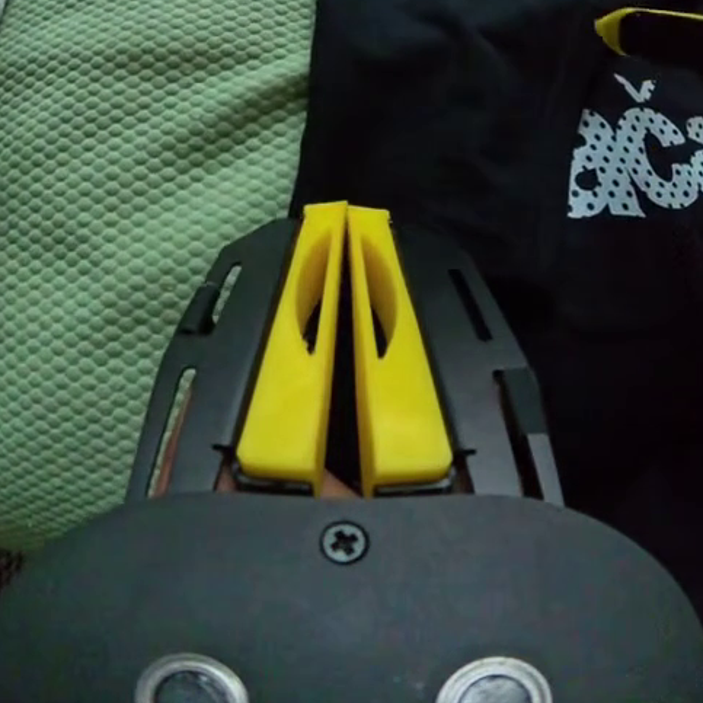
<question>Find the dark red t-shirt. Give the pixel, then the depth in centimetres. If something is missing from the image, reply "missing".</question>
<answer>missing</answer>
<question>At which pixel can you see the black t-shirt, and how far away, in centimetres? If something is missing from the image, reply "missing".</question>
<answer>x=463, y=63, 22.1 centimetres</answer>
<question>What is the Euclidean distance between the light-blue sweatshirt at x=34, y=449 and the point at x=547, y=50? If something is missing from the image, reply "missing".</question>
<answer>missing</answer>
